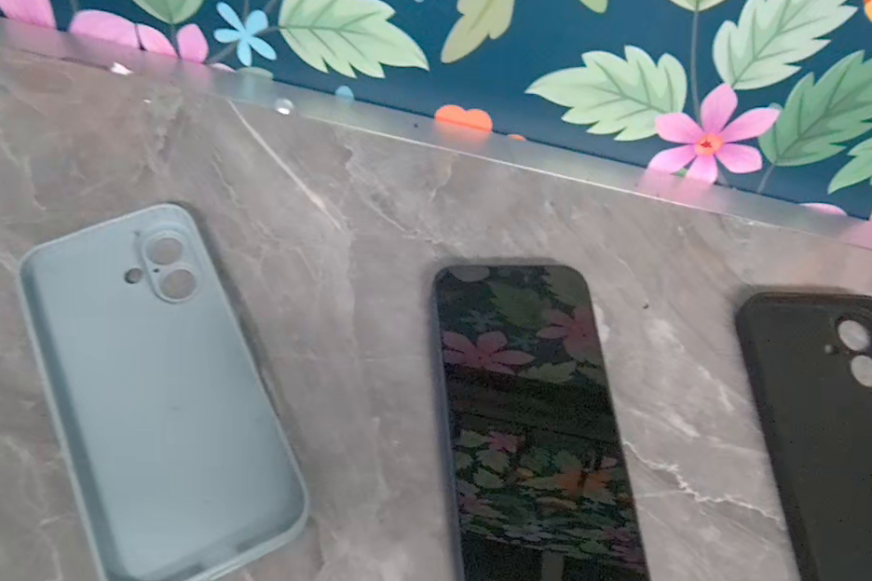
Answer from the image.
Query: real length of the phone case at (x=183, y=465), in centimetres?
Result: Tip to tip, the phone case at (x=183, y=465) measures about 15.6 cm.
